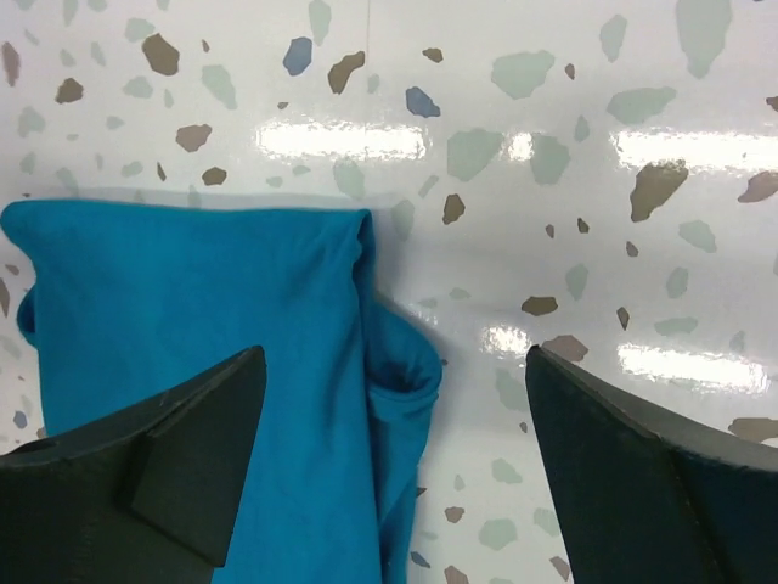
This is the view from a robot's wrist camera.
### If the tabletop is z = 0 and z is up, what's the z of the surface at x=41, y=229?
2.7 cm

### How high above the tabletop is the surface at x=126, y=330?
2.3 cm

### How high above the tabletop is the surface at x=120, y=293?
2.3 cm

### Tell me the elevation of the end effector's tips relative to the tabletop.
6.2 cm

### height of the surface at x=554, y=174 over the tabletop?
0.0 cm

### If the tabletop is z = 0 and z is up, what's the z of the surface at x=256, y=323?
2.3 cm

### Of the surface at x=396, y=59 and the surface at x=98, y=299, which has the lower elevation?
The surface at x=396, y=59

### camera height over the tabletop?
19.3 cm

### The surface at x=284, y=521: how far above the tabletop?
2.5 cm

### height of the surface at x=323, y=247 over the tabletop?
2.6 cm

